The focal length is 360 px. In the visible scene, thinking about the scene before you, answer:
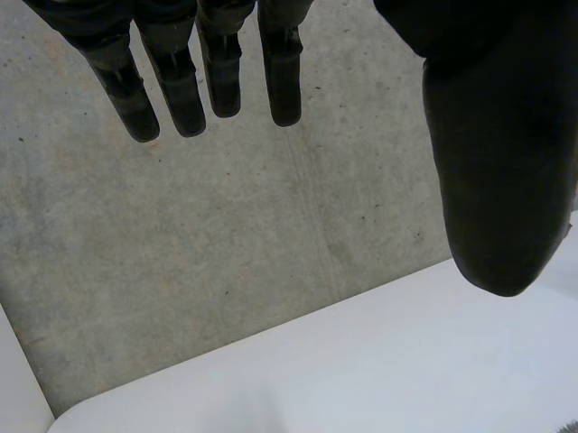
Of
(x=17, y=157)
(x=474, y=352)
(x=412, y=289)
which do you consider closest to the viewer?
(x=474, y=352)

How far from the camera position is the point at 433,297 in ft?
2.103

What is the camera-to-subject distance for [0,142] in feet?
1.884

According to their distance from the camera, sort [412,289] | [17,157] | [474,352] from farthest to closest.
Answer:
[412,289]
[17,157]
[474,352]

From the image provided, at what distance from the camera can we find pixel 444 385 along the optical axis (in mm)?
435

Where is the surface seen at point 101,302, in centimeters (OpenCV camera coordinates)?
(-34.0, 15.1, 63.7)

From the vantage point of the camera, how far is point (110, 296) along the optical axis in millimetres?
639

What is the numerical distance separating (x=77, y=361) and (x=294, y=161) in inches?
21.41

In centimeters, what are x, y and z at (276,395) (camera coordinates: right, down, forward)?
(-1.9, 25.7, 51.4)

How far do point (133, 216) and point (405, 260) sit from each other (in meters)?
0.553

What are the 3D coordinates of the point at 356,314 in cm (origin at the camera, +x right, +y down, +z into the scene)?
(12.5, 17.9, 66.6)

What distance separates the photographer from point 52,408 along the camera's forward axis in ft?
2.065

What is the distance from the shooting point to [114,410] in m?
0.589

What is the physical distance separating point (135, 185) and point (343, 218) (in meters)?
0.400

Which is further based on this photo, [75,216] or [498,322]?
[75,216]

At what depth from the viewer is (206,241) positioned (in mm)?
666

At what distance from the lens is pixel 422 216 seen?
29.94 inches

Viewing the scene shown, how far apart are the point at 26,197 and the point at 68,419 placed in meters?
0.386

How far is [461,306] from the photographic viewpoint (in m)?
0.586

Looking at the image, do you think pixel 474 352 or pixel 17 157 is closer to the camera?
pixel 474 352

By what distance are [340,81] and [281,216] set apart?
0.935ft

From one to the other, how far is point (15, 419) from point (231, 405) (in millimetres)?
336

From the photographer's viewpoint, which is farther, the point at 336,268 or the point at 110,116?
the point at 336,268
